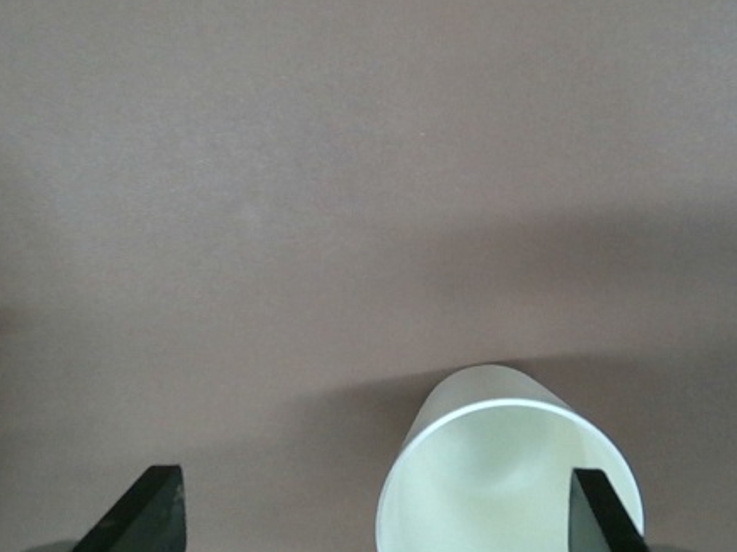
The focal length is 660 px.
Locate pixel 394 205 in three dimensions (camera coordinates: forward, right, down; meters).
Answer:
(0.261, 0.011, -0.028)

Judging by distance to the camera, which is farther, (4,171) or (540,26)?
(4,171)

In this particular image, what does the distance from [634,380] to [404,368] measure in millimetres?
93

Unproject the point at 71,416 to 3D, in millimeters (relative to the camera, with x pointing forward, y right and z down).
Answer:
(284, -123, 58)

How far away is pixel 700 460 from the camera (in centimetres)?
25.9

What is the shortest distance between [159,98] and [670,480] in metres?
0.259

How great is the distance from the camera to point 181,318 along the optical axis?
27.5 centimetres

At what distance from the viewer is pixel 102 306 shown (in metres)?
0.278

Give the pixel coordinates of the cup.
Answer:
(489, 522)

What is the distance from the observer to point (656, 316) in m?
0.255

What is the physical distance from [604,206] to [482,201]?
0.048 meters

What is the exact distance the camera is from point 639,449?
10.29 inches

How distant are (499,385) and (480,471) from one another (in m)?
0.066

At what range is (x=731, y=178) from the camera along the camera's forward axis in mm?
246

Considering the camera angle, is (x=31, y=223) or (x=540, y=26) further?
(x=31, y=223)

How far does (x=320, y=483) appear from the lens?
0.907 ft

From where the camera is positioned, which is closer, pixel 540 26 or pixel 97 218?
pixel 540 26

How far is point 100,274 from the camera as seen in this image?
0.276m
